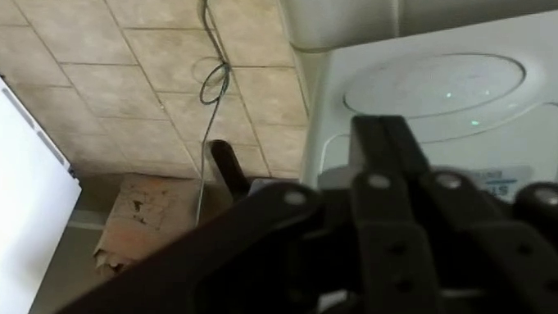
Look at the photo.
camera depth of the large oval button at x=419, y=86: 0.218 m.
